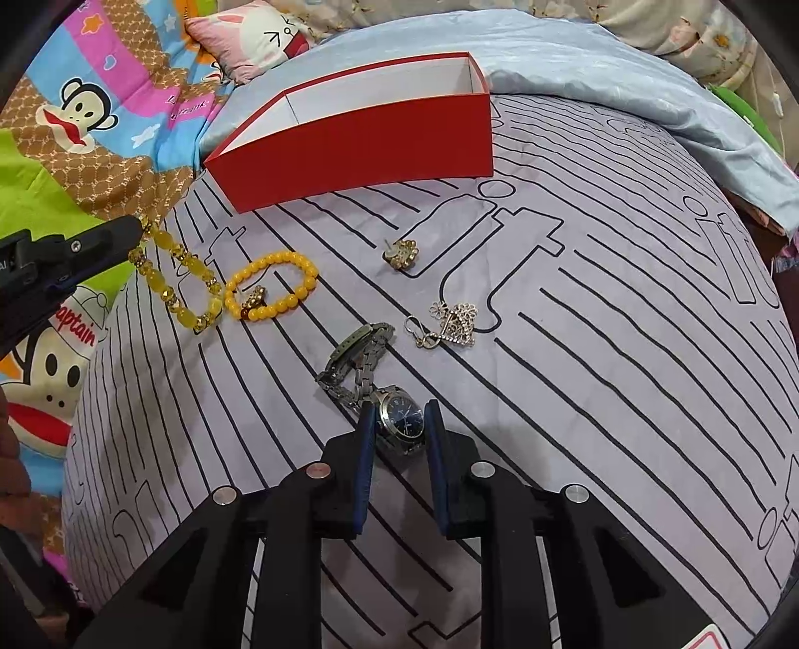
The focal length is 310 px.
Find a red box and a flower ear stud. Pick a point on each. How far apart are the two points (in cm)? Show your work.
Red box: at (360, 145), depth: about 18.3 cm
Flower ear stud: at (400, 252), depth: about 17.3 cm
Gap across the image: about 8.8 cm
Depth gap = 18.3 - 17.3 = 1.0 cm
Total distance = sqrt(gap across the image^2 + depth gap^2) = sqrt(8.8^2 + 1.0^2) = 8.9 cm
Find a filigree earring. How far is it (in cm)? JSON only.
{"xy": [450, 322], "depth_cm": 15.0}
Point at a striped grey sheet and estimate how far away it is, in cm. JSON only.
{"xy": [599, 350], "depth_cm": 12.5}
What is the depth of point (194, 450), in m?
0.15
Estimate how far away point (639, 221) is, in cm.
15.1
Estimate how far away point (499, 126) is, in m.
0.23
